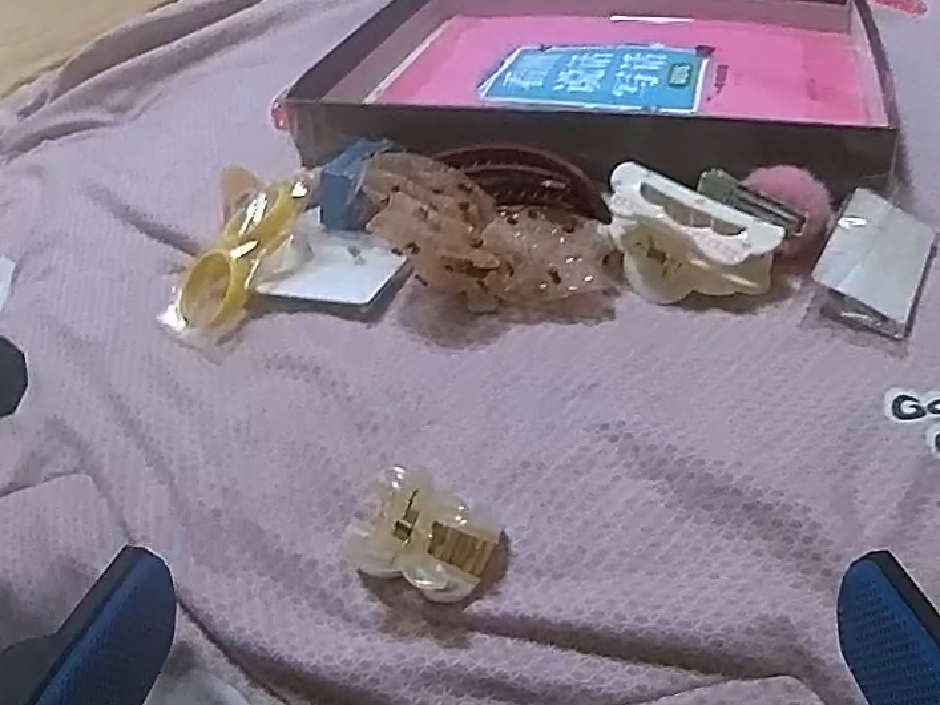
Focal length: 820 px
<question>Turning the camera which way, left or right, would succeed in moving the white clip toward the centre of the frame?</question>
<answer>Right</answer>
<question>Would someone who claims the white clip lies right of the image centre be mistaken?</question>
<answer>No</answer>
